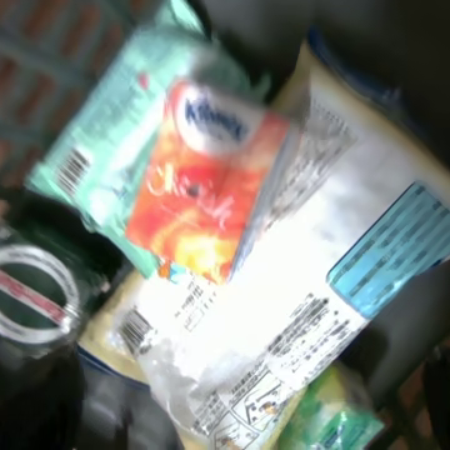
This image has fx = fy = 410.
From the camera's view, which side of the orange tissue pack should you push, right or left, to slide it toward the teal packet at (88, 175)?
right
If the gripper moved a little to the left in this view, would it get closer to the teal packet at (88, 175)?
yes
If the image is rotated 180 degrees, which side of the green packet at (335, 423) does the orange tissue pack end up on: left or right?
right
